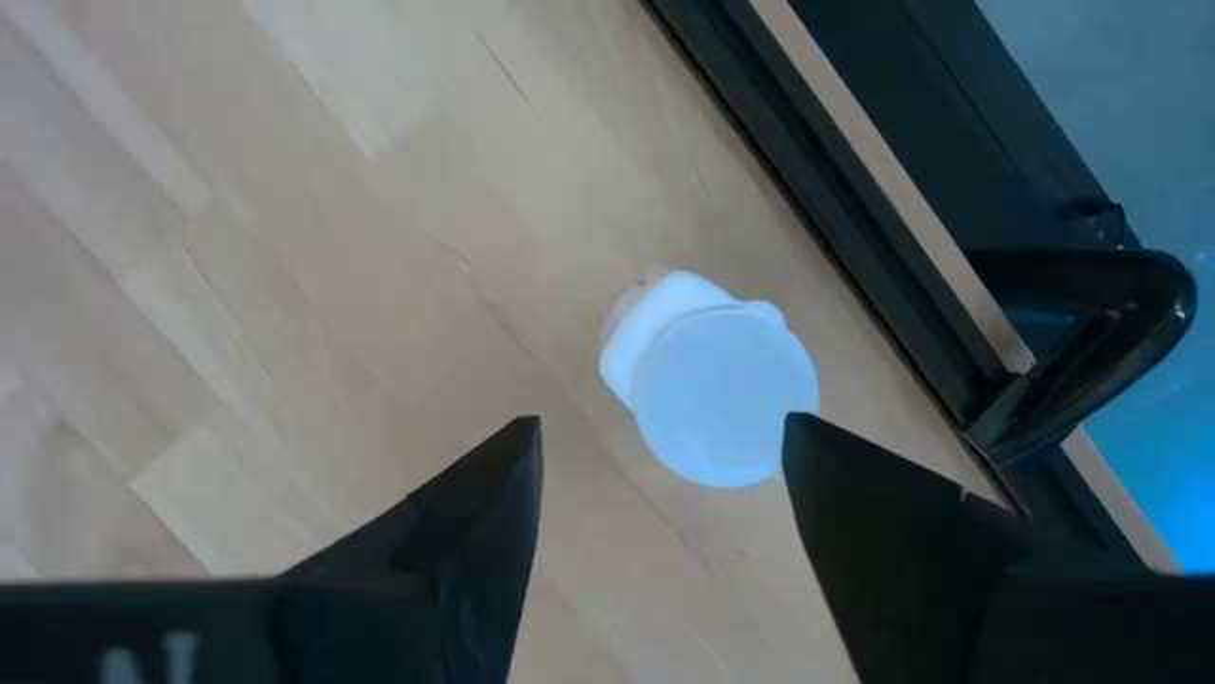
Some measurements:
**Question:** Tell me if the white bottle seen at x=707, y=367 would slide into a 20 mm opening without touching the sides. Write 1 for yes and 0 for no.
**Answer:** 0

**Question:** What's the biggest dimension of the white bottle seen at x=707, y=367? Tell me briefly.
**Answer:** The physical length of the white bottle seen at x=707, y=367 comes to roughly 54 mm.

